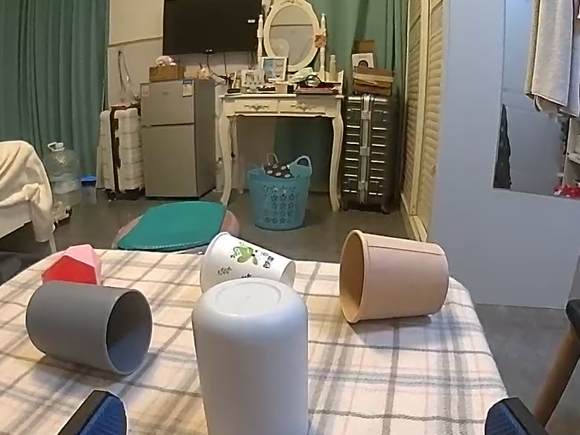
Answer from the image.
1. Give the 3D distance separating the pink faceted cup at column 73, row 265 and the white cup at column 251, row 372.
277 mm
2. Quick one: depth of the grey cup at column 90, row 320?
302 mm
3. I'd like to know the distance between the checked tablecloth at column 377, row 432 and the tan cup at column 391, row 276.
148 mm
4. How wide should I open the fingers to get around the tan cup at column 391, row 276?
76 mm
